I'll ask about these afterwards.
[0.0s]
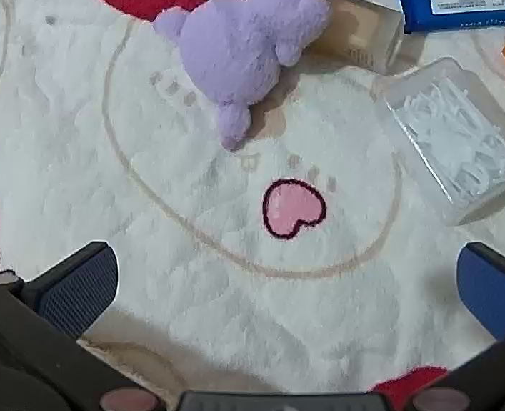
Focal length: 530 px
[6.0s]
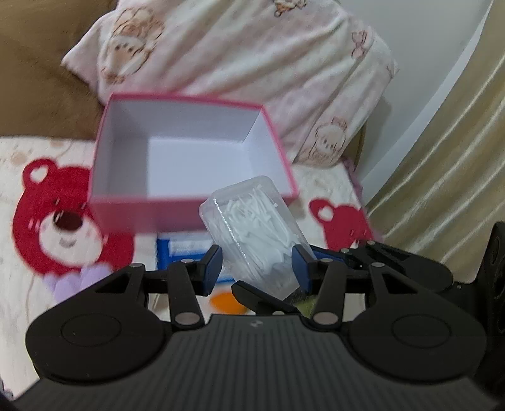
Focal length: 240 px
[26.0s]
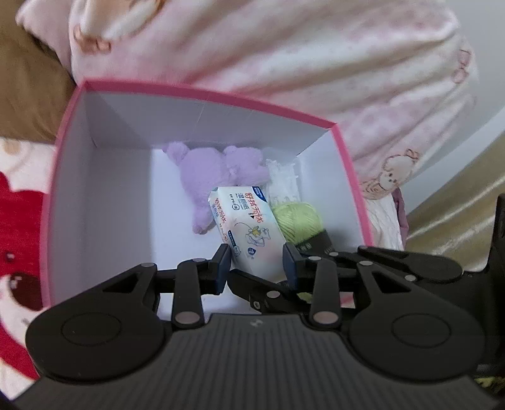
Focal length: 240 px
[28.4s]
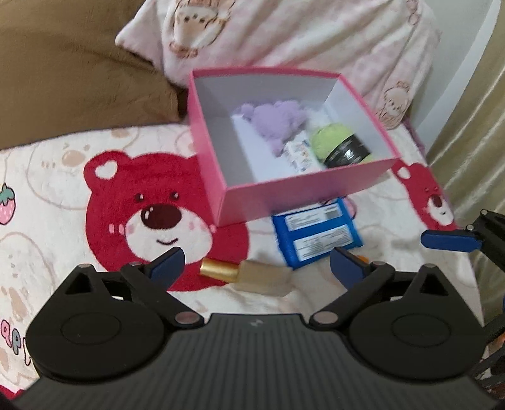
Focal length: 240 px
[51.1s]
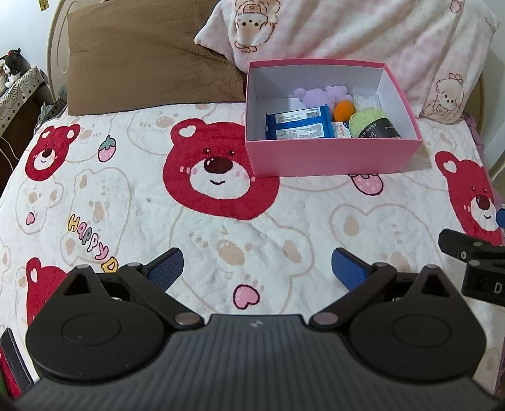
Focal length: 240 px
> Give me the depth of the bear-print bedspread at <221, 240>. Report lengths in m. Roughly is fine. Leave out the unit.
0.36
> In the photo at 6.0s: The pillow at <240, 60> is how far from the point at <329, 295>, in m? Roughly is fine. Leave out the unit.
0.41
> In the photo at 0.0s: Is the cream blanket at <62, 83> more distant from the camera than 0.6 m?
no
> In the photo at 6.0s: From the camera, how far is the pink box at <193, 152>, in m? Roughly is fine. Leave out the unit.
0.44
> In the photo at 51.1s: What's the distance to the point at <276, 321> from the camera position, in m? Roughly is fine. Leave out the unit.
0.06
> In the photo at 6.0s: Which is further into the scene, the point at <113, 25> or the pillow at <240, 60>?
pillow at <240, 60>
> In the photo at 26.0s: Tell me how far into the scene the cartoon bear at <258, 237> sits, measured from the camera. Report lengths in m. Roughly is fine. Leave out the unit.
0.15
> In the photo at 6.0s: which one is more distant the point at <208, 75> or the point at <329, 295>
point at <208, 75>
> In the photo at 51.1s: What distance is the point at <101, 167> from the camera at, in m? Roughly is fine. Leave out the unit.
0.46
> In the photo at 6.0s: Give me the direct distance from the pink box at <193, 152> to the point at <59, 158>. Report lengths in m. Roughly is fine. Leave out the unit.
0.26
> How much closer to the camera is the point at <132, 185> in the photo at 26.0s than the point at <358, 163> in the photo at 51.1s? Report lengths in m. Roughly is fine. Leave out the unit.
0.12
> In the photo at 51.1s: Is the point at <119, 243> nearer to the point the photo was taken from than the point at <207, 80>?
yes
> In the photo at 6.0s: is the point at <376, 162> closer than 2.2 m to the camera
yes
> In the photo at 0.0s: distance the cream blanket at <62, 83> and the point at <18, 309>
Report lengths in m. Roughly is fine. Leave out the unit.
0.31
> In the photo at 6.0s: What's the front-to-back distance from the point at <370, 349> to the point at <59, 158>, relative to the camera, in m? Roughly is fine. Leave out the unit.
0.27
